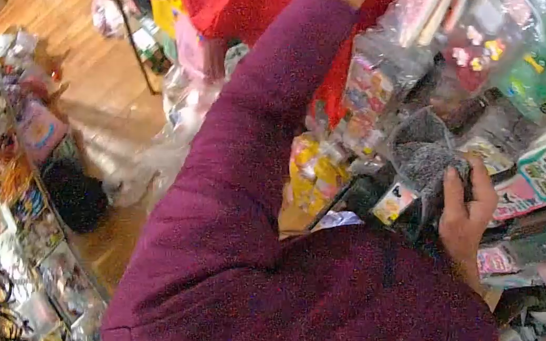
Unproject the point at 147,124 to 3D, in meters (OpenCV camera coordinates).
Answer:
(-0.824, -0.294, 1.992)

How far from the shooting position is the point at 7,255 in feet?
4.015

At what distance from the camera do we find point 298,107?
28.8 cm

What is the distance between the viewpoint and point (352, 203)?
108.6 cm

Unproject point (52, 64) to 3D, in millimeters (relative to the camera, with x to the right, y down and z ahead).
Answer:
(-1816, -827, 2085)

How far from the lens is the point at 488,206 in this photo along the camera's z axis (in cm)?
28.1

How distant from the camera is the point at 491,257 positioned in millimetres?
619

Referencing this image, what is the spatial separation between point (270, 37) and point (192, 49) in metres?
0.816

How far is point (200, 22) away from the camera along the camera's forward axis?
0.499 meters

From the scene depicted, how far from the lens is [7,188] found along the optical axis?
51.16 inches

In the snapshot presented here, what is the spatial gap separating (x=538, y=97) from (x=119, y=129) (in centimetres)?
215.9

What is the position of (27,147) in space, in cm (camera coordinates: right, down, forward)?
(-141.1, -9.4, 145.8)

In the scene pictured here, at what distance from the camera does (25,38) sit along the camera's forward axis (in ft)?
6.223

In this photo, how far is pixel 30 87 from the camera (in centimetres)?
180.7
